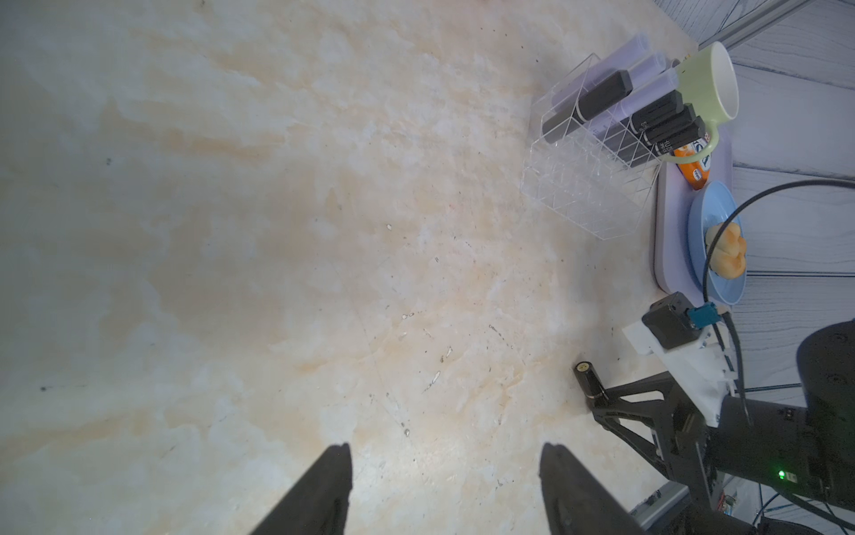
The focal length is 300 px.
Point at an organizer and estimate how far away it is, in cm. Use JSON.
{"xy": [577, 177], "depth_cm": 34.8}
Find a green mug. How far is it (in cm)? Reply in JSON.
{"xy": [708, 76], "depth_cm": 32.2}
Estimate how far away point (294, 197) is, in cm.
19.0
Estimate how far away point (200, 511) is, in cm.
15.4
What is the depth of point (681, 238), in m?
0.473
